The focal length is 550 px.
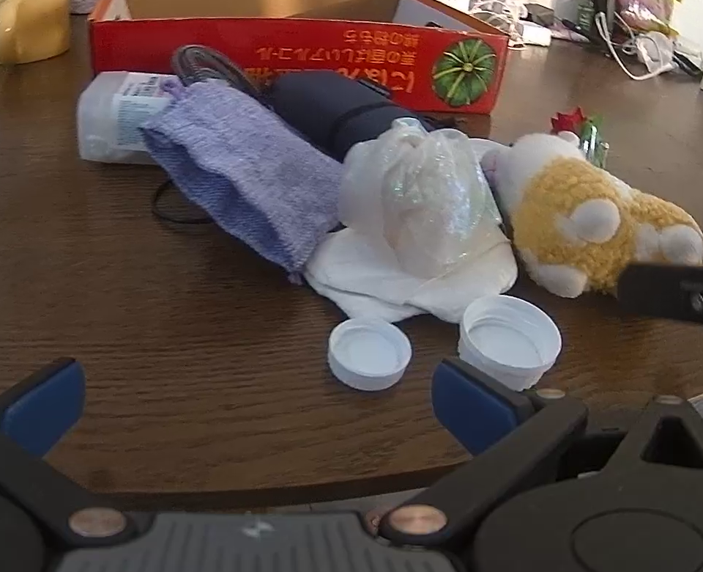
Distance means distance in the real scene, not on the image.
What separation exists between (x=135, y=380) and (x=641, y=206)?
228 mm

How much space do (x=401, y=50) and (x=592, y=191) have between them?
22.0 centimetres

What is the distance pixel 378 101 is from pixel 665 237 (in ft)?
0.606

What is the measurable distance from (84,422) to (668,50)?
39.53 inches

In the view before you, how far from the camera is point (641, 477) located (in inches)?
2.71

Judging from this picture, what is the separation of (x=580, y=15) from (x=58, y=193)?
963 millimetres

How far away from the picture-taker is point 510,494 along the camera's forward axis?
73mm

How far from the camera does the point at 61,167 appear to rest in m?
0.285

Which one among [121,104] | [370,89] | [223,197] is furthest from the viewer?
[370,89]

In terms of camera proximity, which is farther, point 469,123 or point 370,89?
point 469,123

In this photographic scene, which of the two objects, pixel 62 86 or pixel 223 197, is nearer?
pixel 223 197

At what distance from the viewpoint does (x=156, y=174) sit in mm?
291

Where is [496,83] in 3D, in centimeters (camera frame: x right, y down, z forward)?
(12.6, -16.4, 42.5)

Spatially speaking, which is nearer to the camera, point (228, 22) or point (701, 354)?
point (701, 354)

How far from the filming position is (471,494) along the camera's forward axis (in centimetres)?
7.1

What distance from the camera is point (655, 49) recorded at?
787mm

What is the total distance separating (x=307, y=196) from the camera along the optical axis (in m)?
0.240

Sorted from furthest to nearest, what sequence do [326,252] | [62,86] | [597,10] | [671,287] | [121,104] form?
1. [597,10]
2. [62,86]
3. [121,104]
4. [326,252]
5. [671,287]

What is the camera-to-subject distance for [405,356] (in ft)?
0.646

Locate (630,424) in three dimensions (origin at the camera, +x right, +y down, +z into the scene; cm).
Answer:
(5.4, 2.7, 9.2)

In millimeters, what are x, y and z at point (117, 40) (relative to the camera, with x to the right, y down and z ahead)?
(-156, -166, 321)

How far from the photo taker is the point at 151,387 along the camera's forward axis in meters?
0.179

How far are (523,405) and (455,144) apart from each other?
0.434 ft
